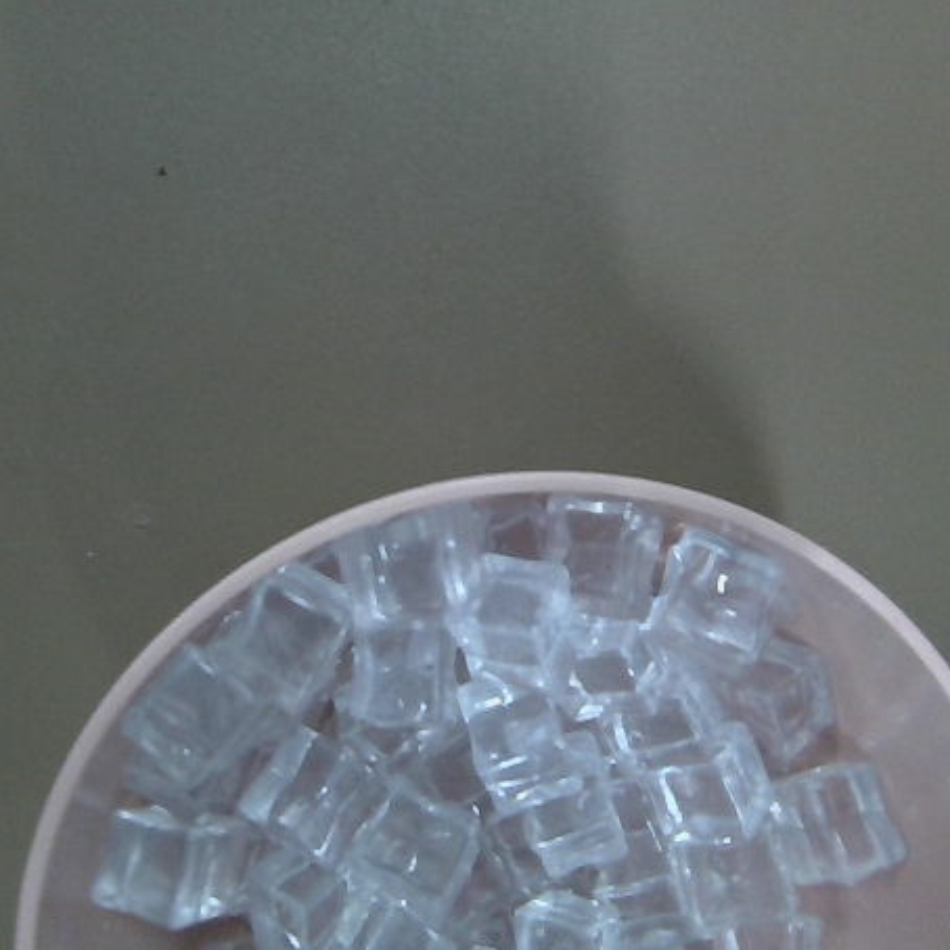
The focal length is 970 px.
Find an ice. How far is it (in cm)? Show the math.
Location: (835, 833)
Edge pixels: (812, 770), (855, 881)
Span in pixels = √((855 − 812)² + (881 − 770)²) = 119 px
Actual span ≈ 2.7 cm
Depth = focal length × actual span / span in pixels = 970 × 2.7 / 119 = 22.0 cm
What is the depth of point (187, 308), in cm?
26.1
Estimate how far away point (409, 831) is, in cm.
22.3
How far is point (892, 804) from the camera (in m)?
0.215
